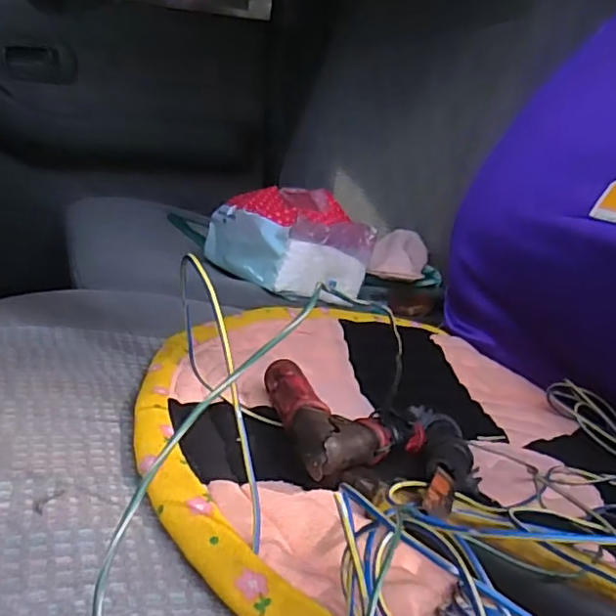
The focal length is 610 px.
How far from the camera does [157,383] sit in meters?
0.331

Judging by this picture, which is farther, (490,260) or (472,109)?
(472,109)

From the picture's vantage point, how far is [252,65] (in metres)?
1.312

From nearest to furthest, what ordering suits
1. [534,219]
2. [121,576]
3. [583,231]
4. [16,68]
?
[121,576] < [583,231] < [534,219] < [16,68]

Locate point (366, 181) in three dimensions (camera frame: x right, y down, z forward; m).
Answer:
(0.098, -0.214, 1.027)

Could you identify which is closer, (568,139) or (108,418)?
(108,418)

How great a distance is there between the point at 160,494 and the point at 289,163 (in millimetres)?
1137

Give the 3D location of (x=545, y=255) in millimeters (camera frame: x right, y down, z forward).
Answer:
(187, -41, 480)

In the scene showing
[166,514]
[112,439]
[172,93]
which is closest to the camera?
[166,514]

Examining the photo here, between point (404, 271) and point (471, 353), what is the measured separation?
0.169 m

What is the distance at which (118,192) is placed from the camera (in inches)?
49.40

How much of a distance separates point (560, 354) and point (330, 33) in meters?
0.926

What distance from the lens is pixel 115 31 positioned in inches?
46.92

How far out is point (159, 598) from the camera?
0.635ft

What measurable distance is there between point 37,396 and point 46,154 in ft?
3.155

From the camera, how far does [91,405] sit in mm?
312

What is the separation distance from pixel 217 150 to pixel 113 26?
12.13 inches

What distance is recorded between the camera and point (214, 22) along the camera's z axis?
1279mm

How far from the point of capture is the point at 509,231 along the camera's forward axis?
52.4 cm

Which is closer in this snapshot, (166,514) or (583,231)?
(166,514)

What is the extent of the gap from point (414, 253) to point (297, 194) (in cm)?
16.2

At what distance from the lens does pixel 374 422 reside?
0.986 ft

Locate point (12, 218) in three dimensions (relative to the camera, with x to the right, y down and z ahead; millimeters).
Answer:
(-557, -168, 1145)
